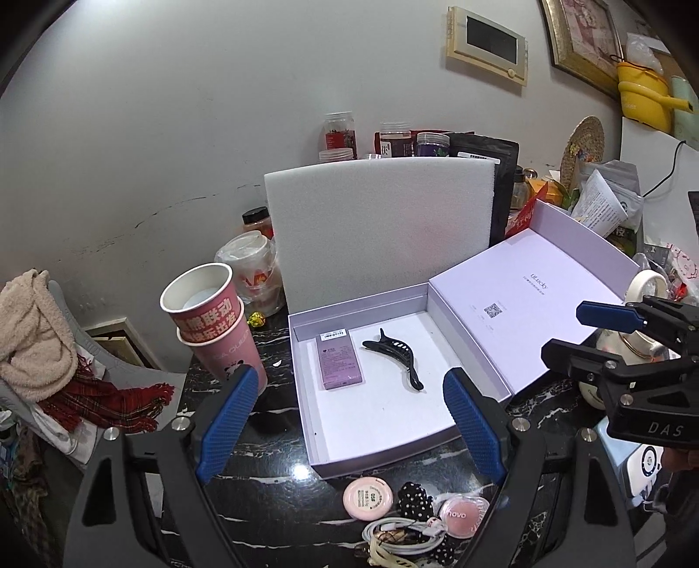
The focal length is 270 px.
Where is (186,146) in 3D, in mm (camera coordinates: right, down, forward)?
(-352, -325, 436)

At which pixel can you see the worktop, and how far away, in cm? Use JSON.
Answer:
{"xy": [271, 472], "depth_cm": 25.0}

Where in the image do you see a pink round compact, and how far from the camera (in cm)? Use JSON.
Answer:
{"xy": [368, 498], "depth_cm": 20.4}

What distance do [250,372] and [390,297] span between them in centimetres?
31.6

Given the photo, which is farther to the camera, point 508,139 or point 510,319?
point 508,139

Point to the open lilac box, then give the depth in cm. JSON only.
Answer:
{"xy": [393, 420], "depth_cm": 29.1}

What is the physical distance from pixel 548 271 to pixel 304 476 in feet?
1.37

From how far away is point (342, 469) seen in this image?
0.765 feet

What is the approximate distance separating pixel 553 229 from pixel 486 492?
392mm

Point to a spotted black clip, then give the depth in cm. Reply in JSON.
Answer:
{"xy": [415, 500], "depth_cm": 19.4}

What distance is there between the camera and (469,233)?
1.249 feet

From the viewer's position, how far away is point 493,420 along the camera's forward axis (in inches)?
2.75

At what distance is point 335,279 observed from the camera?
0.42m

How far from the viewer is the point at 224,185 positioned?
50.7 centimetres

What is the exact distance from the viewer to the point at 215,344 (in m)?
0.25

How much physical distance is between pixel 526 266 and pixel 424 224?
0.17 metres

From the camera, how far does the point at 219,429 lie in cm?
7.0

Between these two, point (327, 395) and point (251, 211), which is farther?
point (251, 211)

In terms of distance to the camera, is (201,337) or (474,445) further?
(201,337)

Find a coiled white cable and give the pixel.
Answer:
[402, 531]

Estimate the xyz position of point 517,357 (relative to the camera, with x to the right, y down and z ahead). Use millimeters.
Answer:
(193, 70, 257)

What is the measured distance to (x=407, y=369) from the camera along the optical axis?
1.108ft

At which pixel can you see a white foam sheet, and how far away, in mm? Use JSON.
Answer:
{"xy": [385, 227], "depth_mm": 377}
